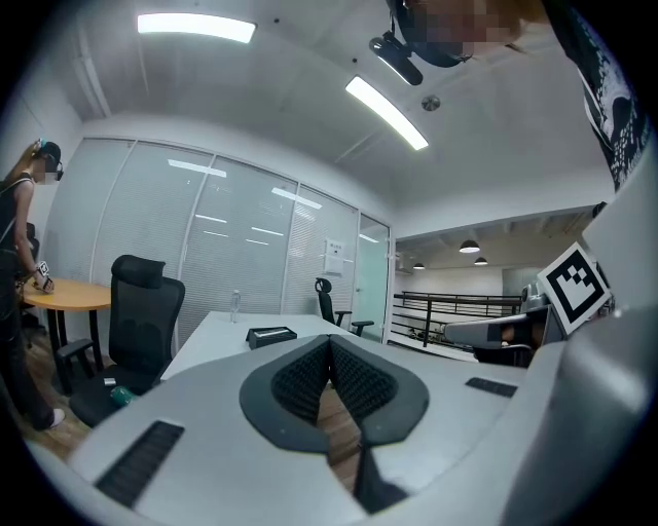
Depth of point 465,208 minus depth of point 232,148? Use cm. Leave out the unit.

49

Could you estimate how far point 374,254 is from the camera? Use cm. Leave out the unit.

269

So how far away from us is point 443,225 in this picture? Use cm. Leave out the unit.

227

What's the camera's distance to point 243,237? Use cm. Leave out the unit.

153

Give the depth of point 288,308 relative to the camera. Use cm. Leave out the unit.

175

Can you tell how far point 273,249 is from the camera? Use cm. Leave out the unit.

171

If I drew a straight line from point 243,237 to point 465,208, how long would it be? Use cm. Leave out the unit.

325

